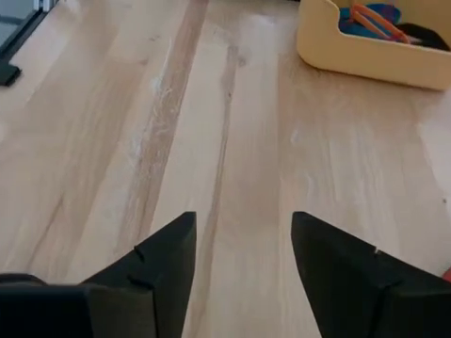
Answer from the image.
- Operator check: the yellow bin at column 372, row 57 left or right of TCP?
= right
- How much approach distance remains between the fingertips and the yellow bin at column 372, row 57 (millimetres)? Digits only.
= 233
